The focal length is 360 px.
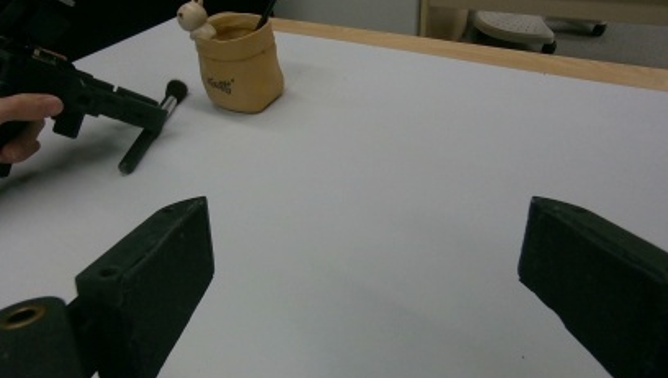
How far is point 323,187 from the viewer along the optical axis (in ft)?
0.91

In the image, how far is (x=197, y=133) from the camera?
1.157 feet

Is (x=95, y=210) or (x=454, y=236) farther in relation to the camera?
(x=95, y=210)

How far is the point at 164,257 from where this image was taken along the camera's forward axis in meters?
0.07

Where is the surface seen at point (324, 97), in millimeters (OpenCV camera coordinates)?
(-9, -97, 377)

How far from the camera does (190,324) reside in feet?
0.67

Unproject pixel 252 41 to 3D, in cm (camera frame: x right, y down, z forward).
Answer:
(-7.4, -13.4, 32.4)

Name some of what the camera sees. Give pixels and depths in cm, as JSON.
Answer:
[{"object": "cup", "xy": [236, 67], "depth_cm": 33.2}]

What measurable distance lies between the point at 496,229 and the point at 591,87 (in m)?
0.22

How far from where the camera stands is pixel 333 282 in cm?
21.5

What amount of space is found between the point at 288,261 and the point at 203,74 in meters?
0.23

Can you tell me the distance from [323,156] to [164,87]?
25.8cm

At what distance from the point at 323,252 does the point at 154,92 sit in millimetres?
330

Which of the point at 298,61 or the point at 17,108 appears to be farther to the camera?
the point at 298,61

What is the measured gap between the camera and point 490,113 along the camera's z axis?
12.80 inches

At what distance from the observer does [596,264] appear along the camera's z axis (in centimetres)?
7.2

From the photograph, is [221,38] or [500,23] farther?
[500,23]

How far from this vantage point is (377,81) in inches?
15.47
